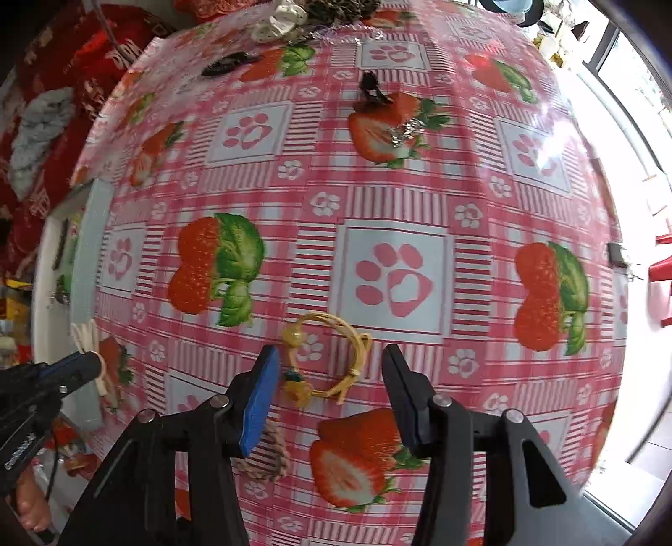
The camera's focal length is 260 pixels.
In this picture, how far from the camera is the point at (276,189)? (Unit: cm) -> About 17.7 centimetres
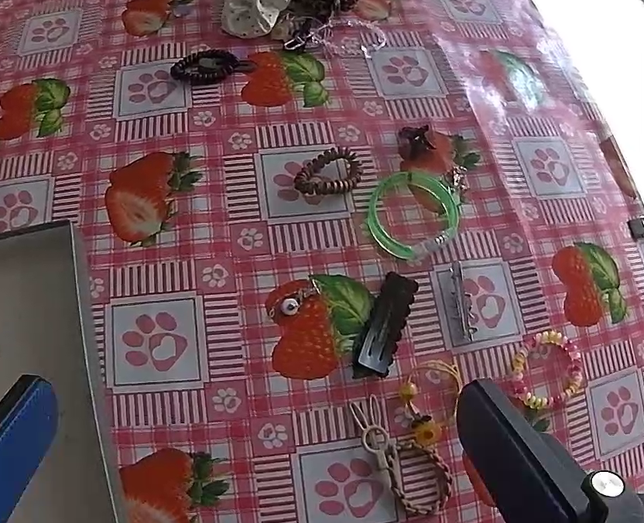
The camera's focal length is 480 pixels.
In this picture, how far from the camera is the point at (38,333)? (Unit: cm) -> About 31.5 centimetres
